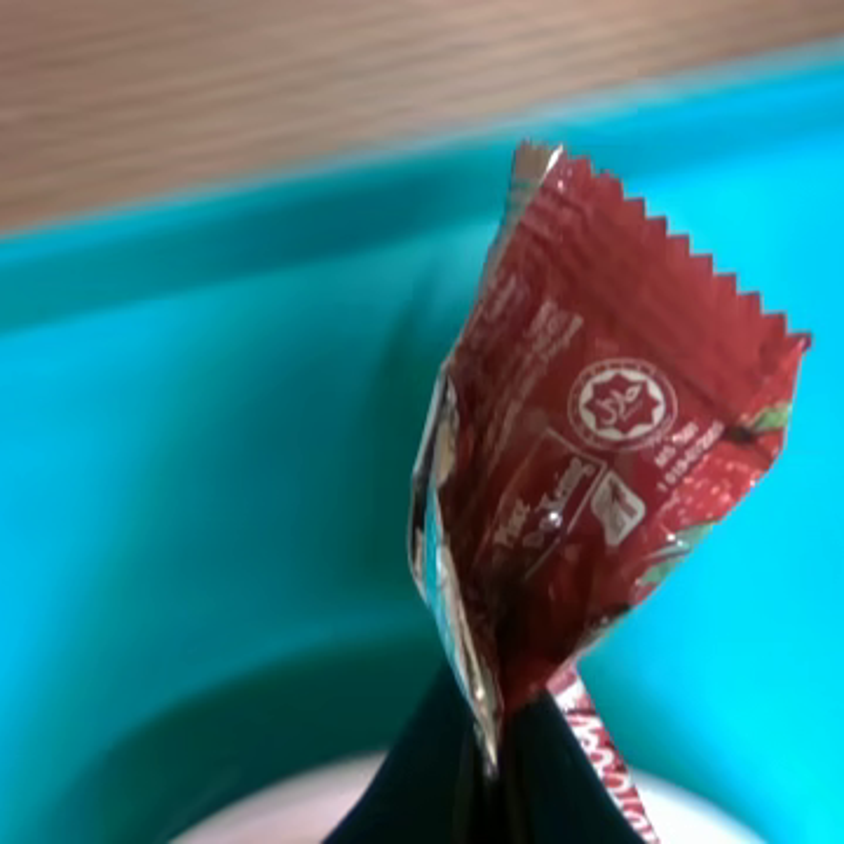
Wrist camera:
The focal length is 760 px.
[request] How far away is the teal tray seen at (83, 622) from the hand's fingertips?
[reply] The fingertips are 9.8cm from the teal tray.
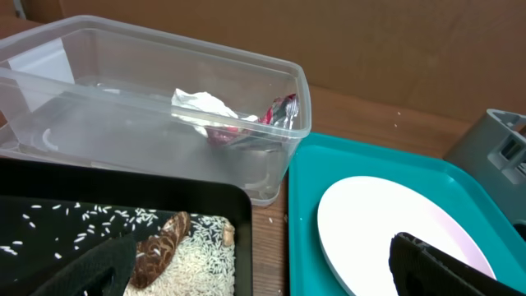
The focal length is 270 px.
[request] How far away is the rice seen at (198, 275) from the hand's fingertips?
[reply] The fingertips are 15.9cm from the rice seen at (198, 275).
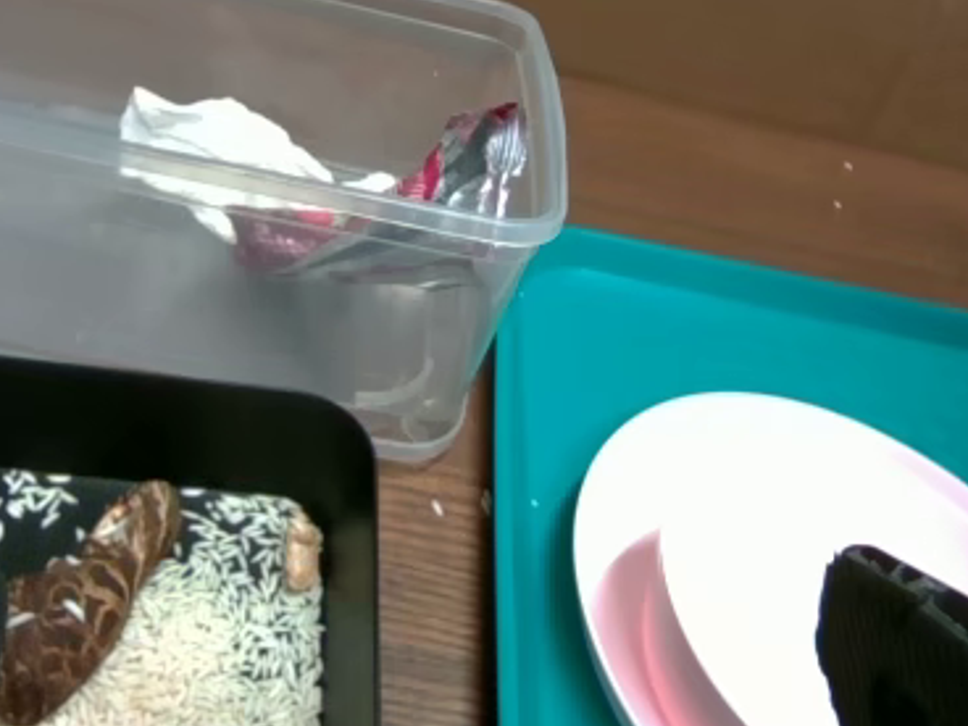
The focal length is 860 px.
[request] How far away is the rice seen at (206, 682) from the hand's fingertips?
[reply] The fingertips are 15.9cm from the rice seen at (206, 682).
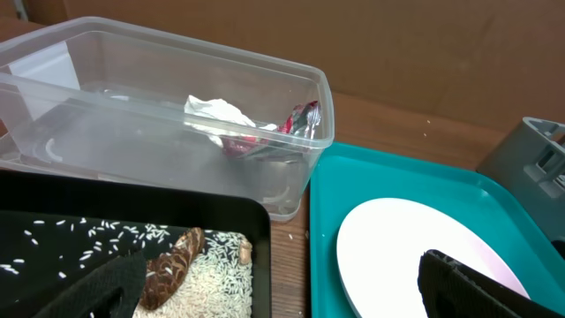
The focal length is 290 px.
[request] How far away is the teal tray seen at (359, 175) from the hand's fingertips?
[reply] The fingertips are 31.7cm from the teal tray seen at (359, 175).
